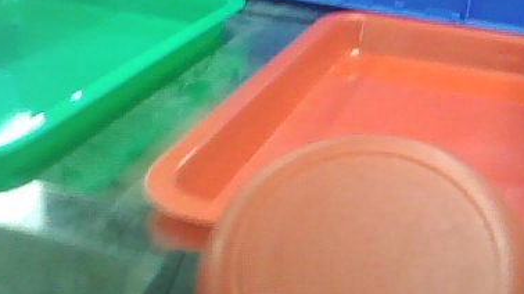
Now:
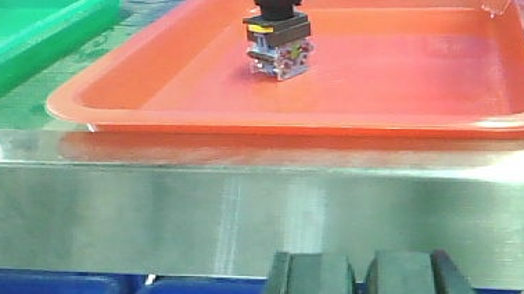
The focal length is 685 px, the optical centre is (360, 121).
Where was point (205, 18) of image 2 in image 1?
[307, 65]
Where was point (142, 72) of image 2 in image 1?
[239, 136]
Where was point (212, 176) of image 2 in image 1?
out of view
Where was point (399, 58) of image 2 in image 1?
[503, 148]
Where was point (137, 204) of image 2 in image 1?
out of view
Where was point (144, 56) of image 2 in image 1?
[244, 117]
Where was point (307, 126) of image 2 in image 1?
hidden
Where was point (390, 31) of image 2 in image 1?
[495, 104]
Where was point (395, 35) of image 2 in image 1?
[501, 112]
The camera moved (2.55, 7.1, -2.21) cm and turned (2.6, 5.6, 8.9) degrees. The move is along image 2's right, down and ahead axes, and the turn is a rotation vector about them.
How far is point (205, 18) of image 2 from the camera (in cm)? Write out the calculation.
In image 1: (307, 65)
Lens distortion: small
With the camera's turn undone = (307, 65) rotated by (-2.6, -5.6, -8.9) degrees = (234, 110)
Shift in y = 110 - 18 = 92 px
Pixels from centre = 110 - 121 = -11 px
Depth = (focal length × move down - pixels from centre × move ahead) / shift = (685 × 7.1 - (-11) × (-2.21)) / 92 = (4863.5 - 24.31) / 92 = 4839.19 / 92 = 52.6 cm
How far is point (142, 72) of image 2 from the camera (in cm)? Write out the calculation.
In image 1: (239, 136)
Lens distortion: small
With the camera's turn undone = (239, 136) rotated by (-2.6, -5.6, -8.9) degrees = (175, 192)
Shift in y = 192 - 72 = 120 px
Pixels from centre = 192 - 121 = 71 px
Depth = (focal length × move down - pixels from centre × move ahead) / shift = (685 × 7.1 - 71 × (-2.21)) / 120 = (4863.5 - (-156.91)) / 120 = 5020.41 / 120 = 41.8 cm
